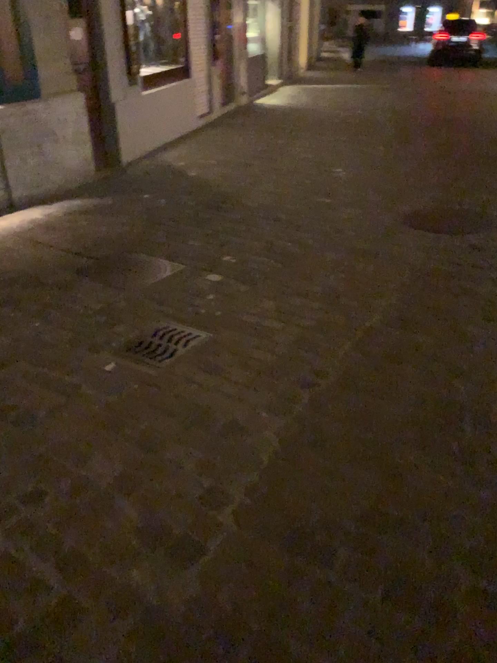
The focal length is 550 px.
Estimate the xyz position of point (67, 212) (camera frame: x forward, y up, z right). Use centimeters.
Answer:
(449, 91, -146)

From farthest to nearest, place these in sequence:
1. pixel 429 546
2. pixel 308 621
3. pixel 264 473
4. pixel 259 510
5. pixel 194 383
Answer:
1. pixel 194 383
2. pixel 264 473
3. pixel 259 510
4. pixel 429 546
5. pixel 308 621

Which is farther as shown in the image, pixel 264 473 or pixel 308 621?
pixel 264 473

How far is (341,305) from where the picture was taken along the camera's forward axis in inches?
119

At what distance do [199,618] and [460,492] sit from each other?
91 centimetres

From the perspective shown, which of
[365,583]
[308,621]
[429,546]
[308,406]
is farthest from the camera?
[308,406]

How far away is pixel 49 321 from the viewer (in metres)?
2.88

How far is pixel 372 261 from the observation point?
3602 millimetres

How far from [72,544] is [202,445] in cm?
56

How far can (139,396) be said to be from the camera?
2281 millimetres

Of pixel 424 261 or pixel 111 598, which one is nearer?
pixel 111 598

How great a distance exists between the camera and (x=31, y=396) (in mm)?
2279

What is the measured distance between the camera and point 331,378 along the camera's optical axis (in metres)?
2.38

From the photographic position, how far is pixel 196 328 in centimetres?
281

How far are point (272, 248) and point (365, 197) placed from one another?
5.19 feet

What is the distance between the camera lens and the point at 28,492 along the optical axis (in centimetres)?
179

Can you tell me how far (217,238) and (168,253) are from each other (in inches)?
17.7

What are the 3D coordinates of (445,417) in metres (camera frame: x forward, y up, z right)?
(2.11, -0.35, 0.75)

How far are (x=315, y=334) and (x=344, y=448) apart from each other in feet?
2.79

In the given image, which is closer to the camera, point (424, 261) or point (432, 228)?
point (424, 261)

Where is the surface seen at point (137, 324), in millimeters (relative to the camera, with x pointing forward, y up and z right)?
(2875, 3, -572)

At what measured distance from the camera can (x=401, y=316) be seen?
288cm

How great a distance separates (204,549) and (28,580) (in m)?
0.48
